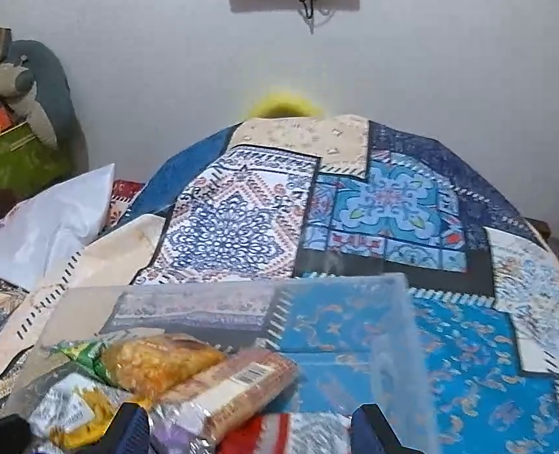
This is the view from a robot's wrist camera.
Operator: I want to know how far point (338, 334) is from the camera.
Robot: I'd estimate 32.1 centimeters.
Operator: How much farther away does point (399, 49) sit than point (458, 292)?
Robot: Around 75.9 centimeters, I think.
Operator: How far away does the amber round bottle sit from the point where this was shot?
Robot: I'd need a view that shows the amber round bottle, and this one doesn't.
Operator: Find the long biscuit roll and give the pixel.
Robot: (232, 396)
